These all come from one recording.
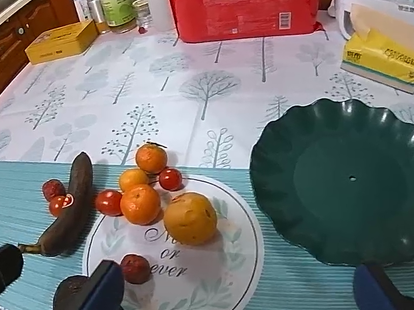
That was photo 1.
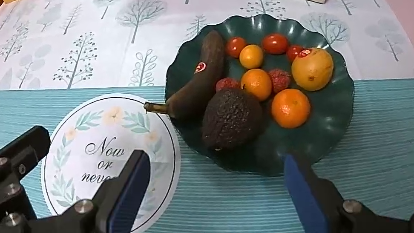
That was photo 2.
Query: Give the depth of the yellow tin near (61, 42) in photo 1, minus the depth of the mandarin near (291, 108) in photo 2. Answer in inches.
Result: 12.9 inches.
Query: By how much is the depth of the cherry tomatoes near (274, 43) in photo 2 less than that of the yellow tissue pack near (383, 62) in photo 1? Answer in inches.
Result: 3.5 inches.
